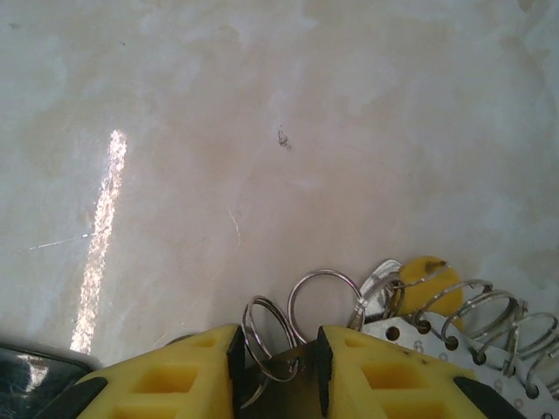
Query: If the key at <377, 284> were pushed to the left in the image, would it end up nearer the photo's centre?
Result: Yes
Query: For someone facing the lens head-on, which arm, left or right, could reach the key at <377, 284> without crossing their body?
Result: Left
